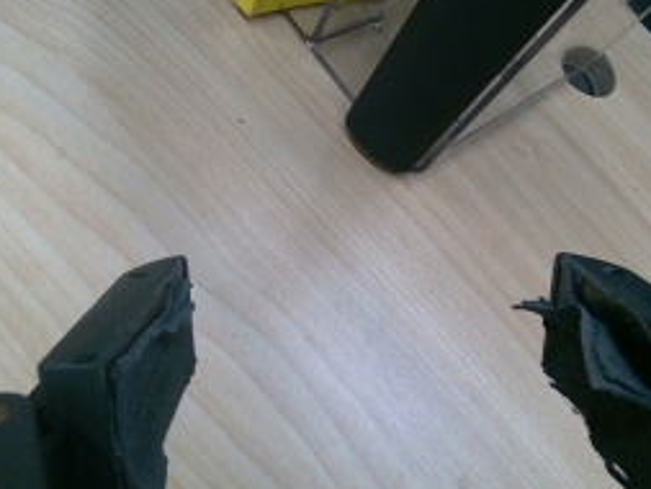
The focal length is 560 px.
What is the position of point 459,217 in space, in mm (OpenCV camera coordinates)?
(61, -12, 255)

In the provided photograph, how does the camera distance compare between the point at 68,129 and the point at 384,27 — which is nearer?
the point at 68,129

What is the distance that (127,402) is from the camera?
2.74 inches

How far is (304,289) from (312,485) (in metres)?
0.069

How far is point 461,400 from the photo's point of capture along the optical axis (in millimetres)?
218

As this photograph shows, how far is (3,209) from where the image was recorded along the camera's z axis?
0.616 feet

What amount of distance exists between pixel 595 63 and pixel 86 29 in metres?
0.289

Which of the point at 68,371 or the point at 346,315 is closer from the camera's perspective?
the point at 68,371

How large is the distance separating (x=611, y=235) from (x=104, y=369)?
0.280 meters

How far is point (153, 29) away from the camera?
23.9 cm

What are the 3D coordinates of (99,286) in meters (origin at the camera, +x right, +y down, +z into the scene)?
(-0.076, 0.014, 0.188)

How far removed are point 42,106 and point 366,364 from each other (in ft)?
0.507

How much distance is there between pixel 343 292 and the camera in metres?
0.219

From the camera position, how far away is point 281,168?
233mm

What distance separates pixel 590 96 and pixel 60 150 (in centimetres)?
28.6

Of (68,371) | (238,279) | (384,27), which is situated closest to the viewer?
(68,371)

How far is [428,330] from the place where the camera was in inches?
8.87

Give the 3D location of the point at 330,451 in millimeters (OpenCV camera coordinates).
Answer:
(2, 72, 193)

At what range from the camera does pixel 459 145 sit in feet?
0.899

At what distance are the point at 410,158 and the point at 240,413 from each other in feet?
0.404

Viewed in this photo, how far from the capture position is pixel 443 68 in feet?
0.651

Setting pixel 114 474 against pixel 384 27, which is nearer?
pixel 114 474

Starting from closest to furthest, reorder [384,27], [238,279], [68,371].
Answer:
[68,371] < [238,279] < [384,27]
